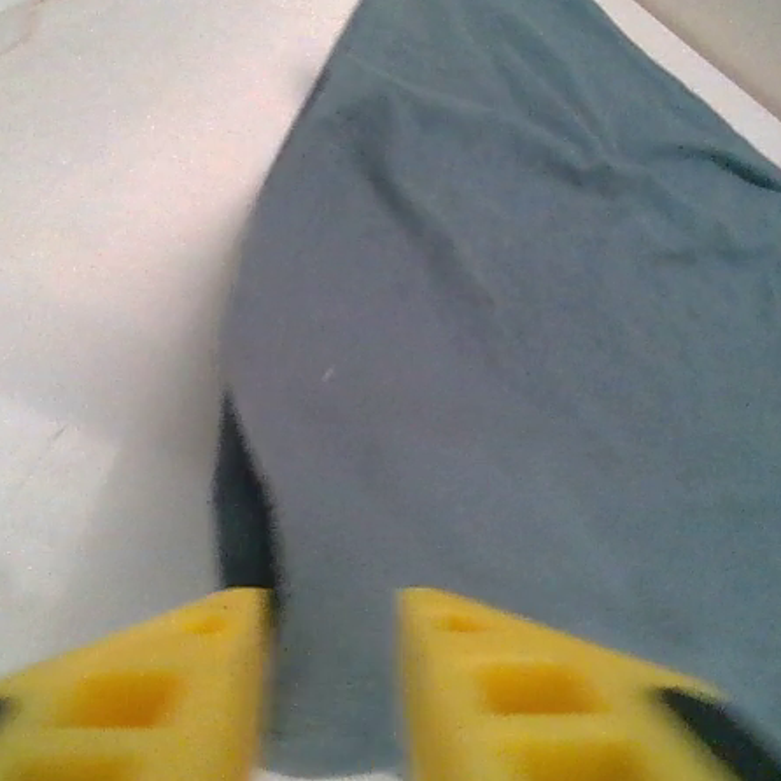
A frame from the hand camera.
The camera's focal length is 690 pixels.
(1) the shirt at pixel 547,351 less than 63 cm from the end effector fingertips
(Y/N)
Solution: Y
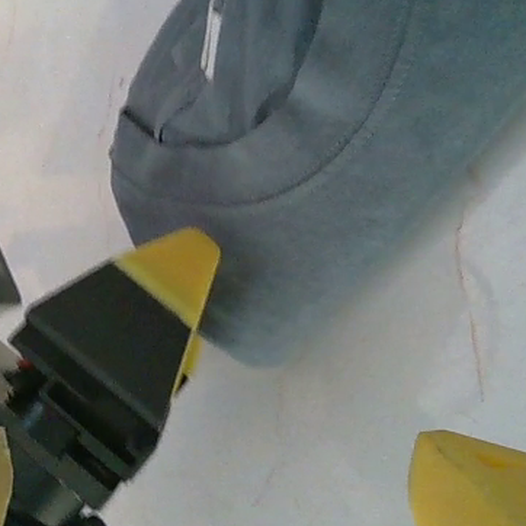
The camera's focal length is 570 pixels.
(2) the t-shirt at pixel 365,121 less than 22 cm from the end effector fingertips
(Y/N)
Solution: Y
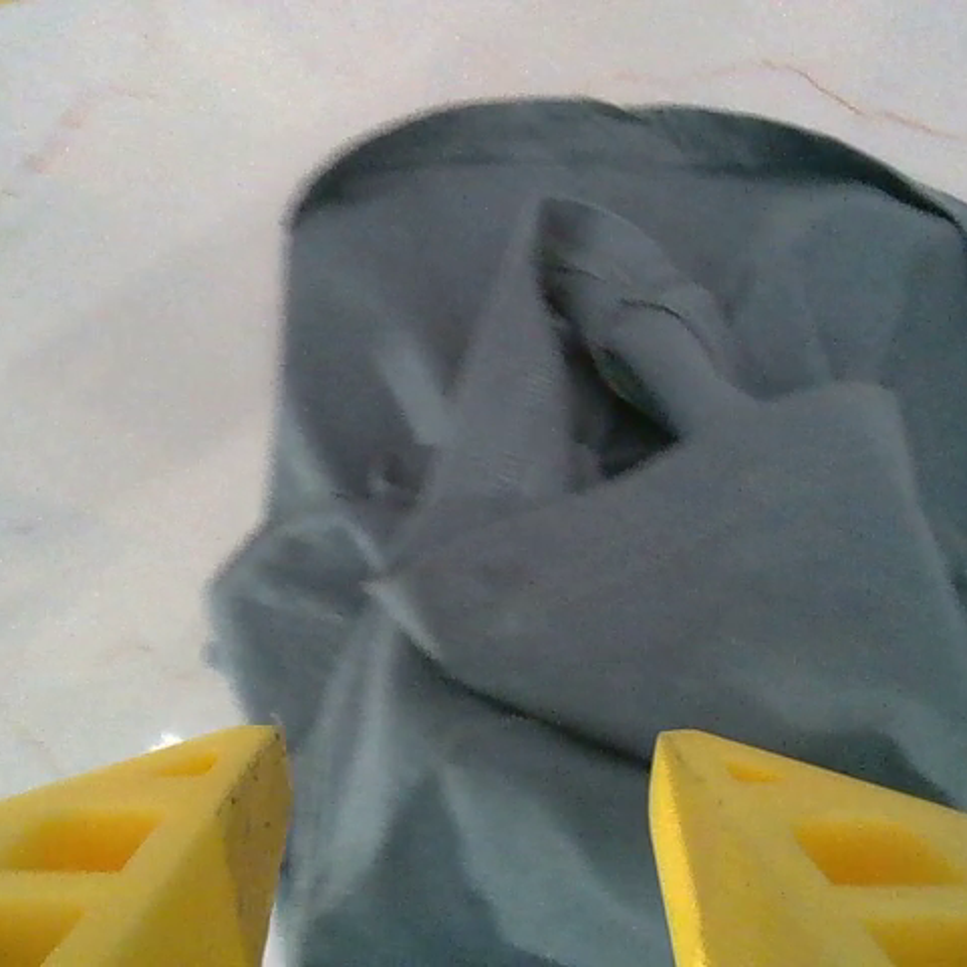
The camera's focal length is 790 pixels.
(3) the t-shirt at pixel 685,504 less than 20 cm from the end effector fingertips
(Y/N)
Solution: Y
